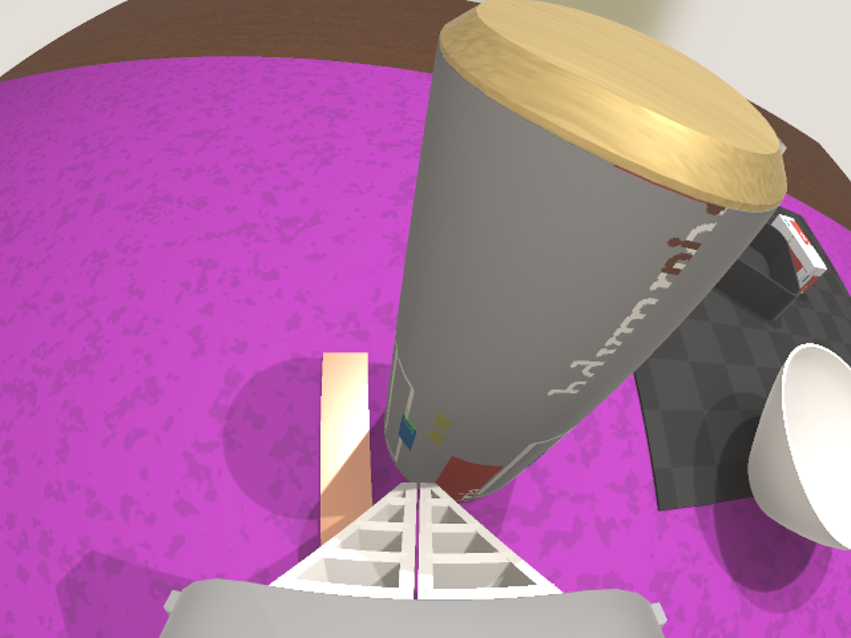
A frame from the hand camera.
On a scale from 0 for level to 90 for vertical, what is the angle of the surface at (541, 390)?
approximately 90 degrees
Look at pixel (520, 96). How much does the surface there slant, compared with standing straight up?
approximately 44 degrees
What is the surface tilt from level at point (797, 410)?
approximately 57 degrees
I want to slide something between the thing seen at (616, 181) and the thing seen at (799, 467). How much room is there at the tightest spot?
approximately 9 cm
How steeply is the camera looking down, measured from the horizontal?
approximately 54 degrees
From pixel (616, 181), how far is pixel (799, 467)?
approximately 23 cm
